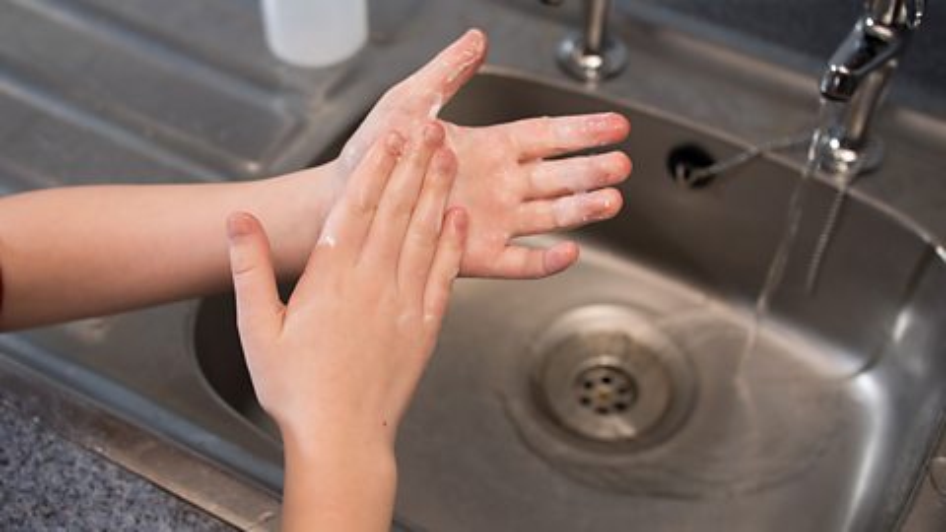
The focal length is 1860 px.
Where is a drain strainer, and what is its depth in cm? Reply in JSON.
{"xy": [611, 377], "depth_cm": 97.6}
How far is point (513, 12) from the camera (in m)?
0.997
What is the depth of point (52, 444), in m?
0.759
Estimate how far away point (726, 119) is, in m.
0.938
